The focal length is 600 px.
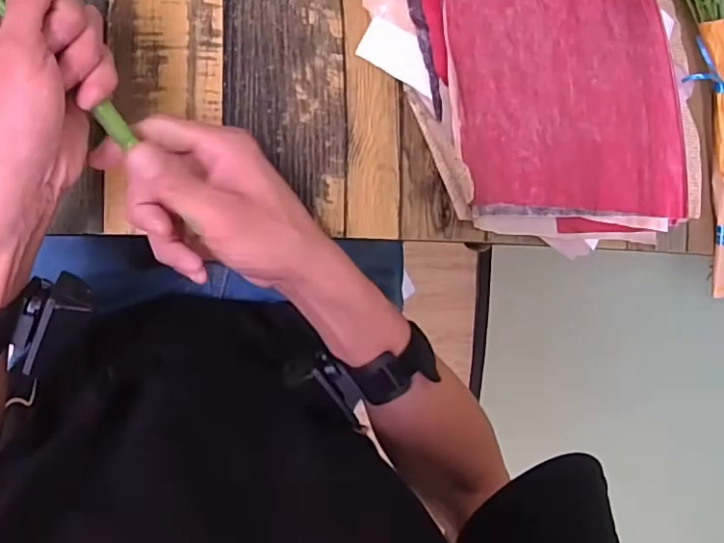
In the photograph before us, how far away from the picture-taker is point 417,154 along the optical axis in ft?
1.423

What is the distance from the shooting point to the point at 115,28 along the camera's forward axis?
35.3 cm

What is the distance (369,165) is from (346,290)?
11.1 centimetres

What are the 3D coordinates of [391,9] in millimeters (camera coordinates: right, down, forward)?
(32, -190, 412)

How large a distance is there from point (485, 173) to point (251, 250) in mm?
211

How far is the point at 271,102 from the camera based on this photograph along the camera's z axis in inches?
15.49

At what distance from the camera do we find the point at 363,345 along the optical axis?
0.382 meters

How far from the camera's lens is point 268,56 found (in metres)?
0.390

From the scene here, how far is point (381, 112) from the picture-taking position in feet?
1.386

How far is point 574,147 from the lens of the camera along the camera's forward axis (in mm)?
474

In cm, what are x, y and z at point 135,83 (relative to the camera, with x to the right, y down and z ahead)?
(-14.4, -12.7, 36.1)

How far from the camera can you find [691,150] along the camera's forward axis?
52.1 centimetres

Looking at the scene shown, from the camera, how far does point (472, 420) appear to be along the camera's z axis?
41.4 centimetres

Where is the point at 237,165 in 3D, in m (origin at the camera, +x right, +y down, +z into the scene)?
(-0.066, -0.057, 0.312)
